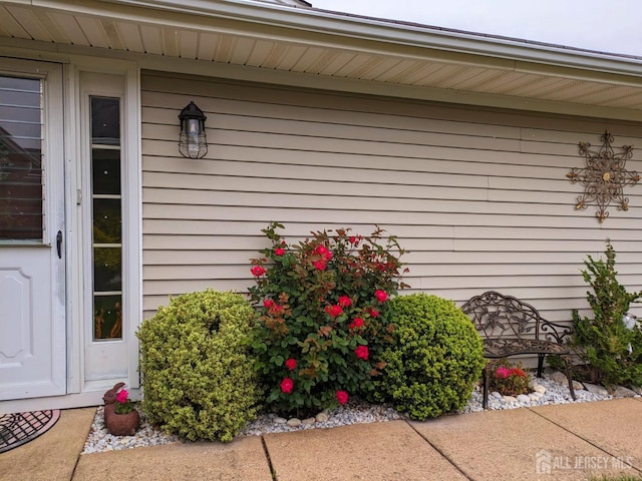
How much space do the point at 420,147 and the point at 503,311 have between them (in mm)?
1570

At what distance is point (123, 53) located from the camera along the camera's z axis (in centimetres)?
271

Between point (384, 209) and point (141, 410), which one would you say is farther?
point (384, 209)

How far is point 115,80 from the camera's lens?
279 centimetres

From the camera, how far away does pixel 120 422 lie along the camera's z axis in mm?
2449

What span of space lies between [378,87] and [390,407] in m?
2.34

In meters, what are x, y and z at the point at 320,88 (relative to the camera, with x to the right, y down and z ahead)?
(0.00, -1.12, 3.12)

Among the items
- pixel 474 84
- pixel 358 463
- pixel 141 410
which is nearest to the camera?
pixel 358 463

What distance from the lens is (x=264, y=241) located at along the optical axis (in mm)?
3080

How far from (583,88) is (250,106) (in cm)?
259

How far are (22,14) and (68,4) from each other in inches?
12.1

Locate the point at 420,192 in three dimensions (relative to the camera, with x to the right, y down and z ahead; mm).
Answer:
(813, -388, 3441)

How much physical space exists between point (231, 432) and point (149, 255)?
1264mm

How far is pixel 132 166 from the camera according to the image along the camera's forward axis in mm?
2770

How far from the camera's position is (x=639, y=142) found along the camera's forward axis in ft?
13.1

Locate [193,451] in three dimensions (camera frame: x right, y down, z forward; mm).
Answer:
(-697, 1150, 2301)

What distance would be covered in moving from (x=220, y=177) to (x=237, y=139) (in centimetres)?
30

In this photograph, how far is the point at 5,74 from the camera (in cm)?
258

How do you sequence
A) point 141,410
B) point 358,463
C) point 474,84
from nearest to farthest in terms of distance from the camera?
point 358,463, point 141,410, point 474,84

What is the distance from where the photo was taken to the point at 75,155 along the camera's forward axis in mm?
2691

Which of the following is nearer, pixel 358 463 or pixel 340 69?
pixel 358 463

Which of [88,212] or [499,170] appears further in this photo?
[499,170]

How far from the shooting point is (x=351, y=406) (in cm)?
294
